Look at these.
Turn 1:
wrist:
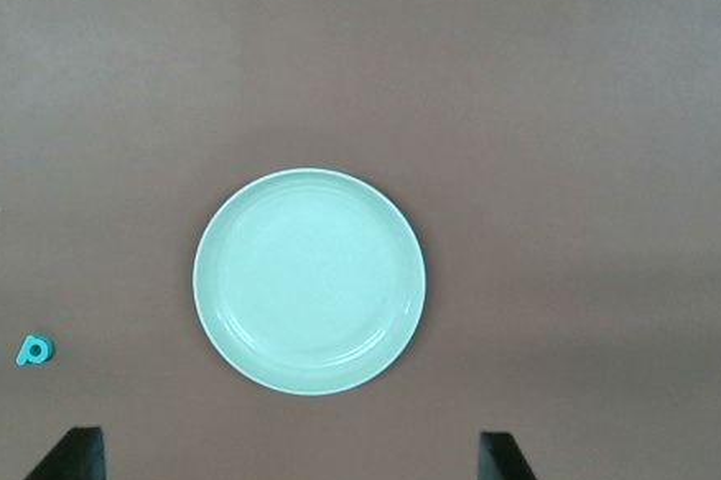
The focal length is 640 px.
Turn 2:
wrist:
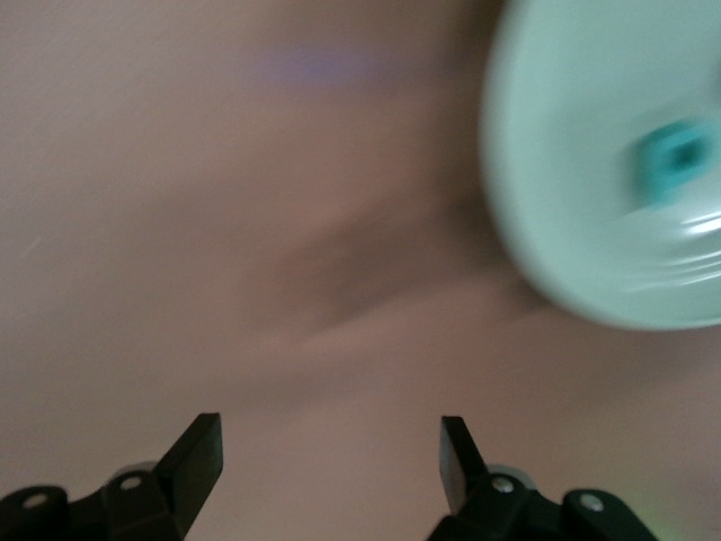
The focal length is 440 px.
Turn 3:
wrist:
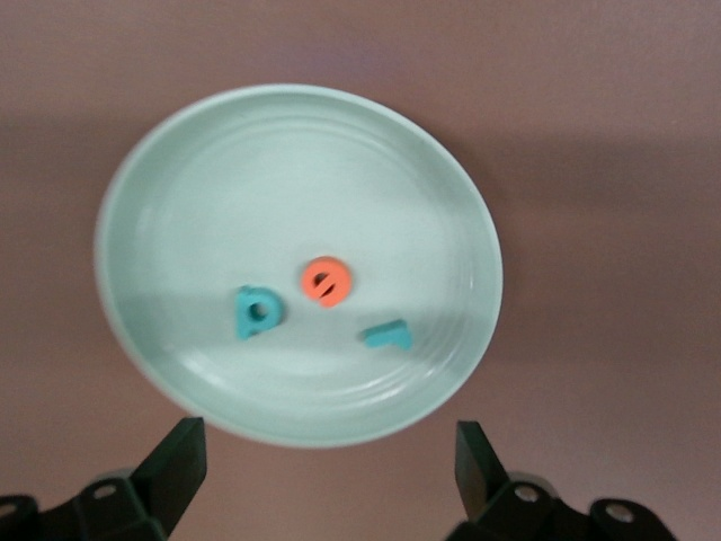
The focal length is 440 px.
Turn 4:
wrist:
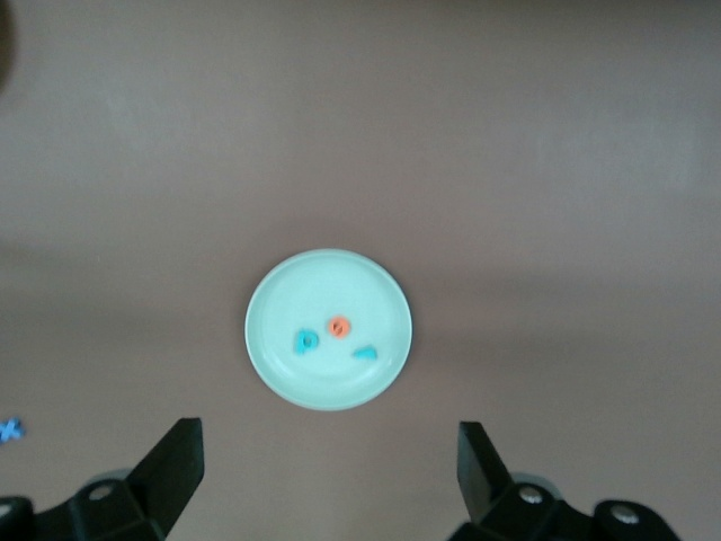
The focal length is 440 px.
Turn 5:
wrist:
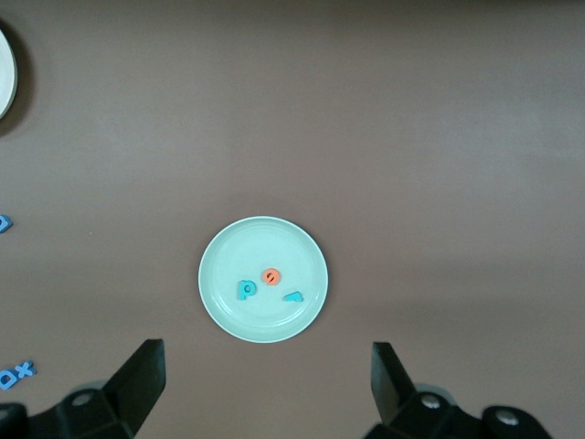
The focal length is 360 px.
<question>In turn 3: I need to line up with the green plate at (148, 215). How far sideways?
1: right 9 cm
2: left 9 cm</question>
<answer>2</answer>
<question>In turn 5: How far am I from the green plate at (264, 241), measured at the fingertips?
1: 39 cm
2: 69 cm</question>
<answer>1</answer>
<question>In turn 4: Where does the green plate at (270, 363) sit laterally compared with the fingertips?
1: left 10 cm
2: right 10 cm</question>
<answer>1</answer>
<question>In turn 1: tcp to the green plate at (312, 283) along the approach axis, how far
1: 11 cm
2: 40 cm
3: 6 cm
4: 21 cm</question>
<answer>2</answer>
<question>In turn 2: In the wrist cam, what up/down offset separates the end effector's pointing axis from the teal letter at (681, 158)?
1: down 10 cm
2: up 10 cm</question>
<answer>2</answer>
